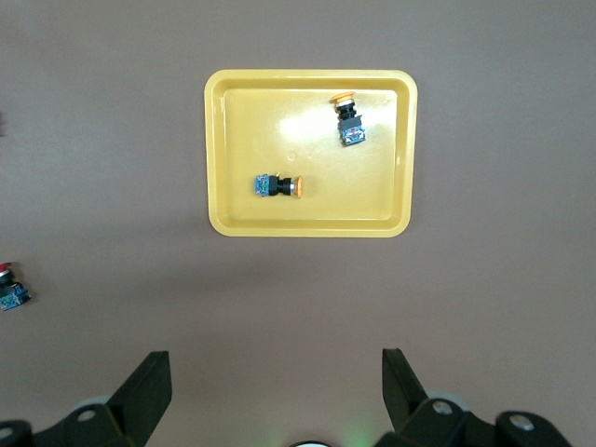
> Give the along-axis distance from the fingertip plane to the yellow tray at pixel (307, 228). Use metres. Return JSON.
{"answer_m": 0.440}
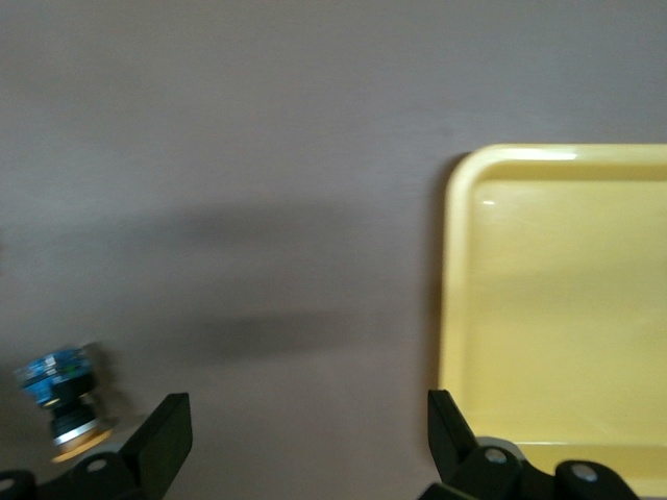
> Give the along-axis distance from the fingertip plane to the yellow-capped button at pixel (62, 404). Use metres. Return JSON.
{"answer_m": 0.129}
